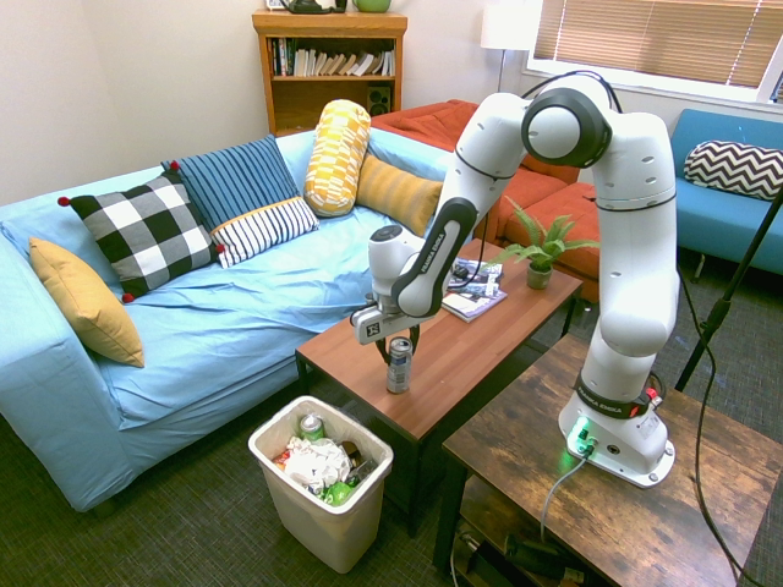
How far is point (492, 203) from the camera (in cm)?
82.9
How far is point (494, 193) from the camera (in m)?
0.82
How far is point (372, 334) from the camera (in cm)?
107.8
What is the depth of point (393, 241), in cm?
95.4
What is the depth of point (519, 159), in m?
0.79
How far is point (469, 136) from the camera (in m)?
0.79
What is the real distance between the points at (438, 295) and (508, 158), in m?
0.27
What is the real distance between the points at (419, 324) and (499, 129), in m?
0.52
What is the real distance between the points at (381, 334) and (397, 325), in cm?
4.1
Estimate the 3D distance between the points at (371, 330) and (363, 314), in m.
0.04
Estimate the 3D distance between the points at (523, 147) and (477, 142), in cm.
7.2
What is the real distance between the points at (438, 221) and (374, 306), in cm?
29.7
